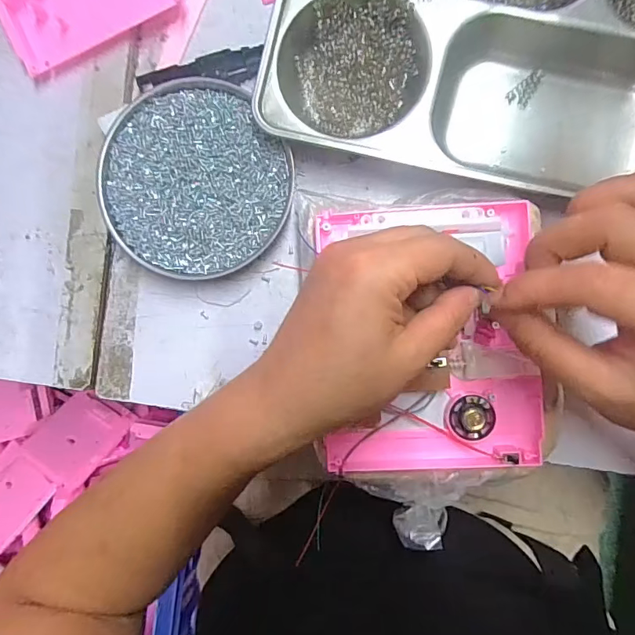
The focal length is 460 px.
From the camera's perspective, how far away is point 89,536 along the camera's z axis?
25.4cm

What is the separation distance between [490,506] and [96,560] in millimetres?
300

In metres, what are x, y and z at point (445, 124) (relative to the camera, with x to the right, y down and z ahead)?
(0.088, -0.132, 0.313)

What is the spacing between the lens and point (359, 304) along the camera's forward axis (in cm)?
19.4

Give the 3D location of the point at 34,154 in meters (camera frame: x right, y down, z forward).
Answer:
(-0.209, -0.121, 0.337)

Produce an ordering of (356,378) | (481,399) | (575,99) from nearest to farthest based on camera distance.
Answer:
(356,378) → (481,399) → (575,99)

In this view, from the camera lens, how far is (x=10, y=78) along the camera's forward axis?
34.6cm

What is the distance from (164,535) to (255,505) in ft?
0.53

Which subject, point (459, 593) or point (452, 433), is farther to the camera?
point (459, 593)

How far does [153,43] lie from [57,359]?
245mm

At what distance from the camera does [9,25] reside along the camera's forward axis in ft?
1.08

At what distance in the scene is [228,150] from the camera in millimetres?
323

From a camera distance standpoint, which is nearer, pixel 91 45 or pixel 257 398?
pixel 257 398

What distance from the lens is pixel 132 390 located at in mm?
345

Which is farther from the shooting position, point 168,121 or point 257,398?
point 168,121

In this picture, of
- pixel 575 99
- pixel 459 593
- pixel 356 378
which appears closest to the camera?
pixel 356 378

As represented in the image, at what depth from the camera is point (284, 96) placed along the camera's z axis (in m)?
0.30

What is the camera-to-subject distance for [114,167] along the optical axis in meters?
0.32

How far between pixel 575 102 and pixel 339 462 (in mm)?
295

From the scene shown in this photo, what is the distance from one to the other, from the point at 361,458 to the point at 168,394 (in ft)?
0.49

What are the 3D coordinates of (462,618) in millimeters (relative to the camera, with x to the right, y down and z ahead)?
(119, 249, 377)

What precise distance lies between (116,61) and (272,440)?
1.003 ft

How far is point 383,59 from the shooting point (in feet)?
1.00
